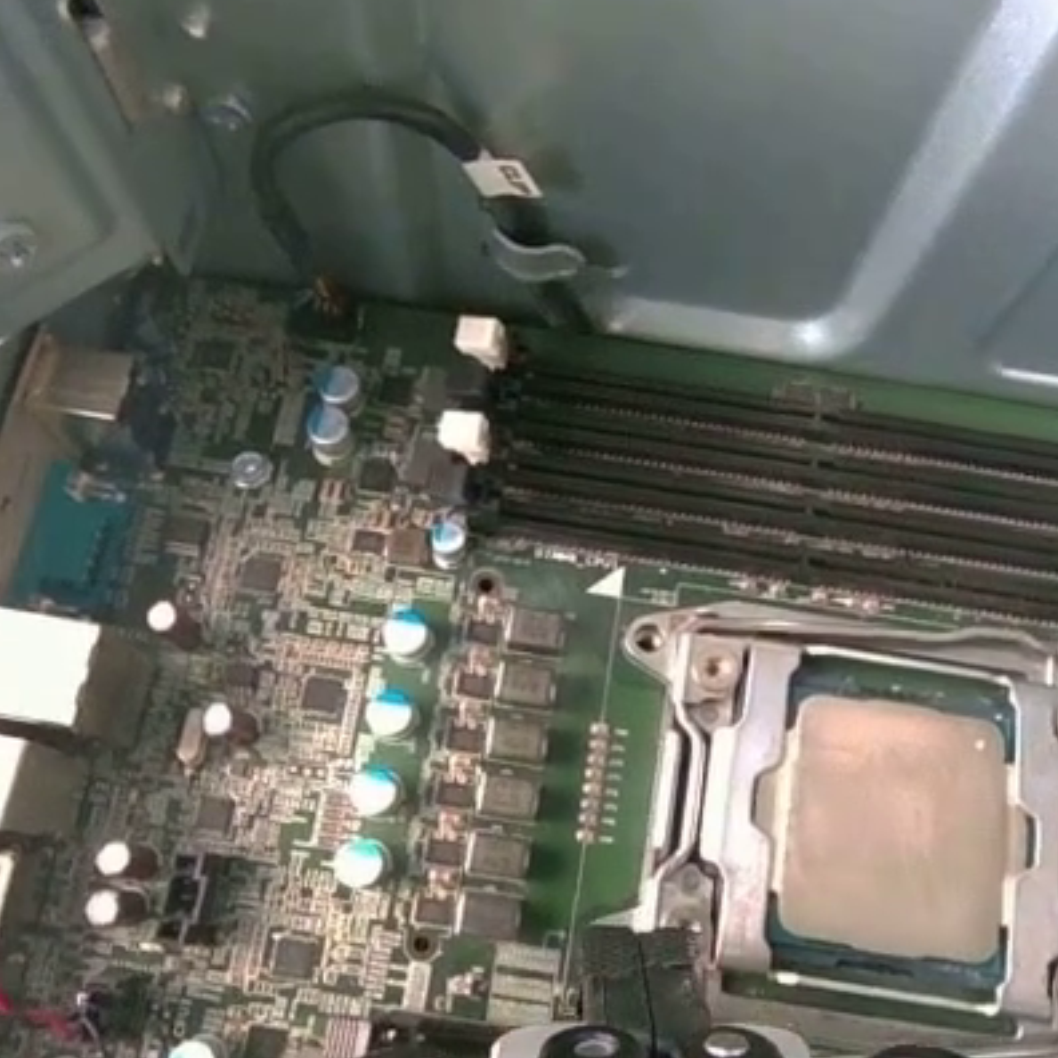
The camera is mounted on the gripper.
Would the cpu located at x=883, y=821 go between two walls 6.4 cm apart? Answer: yes
Along the viewing direction, how far away is the cpu located at x=883, y=821? Answer in centimetres. Answer: 18.6 cm
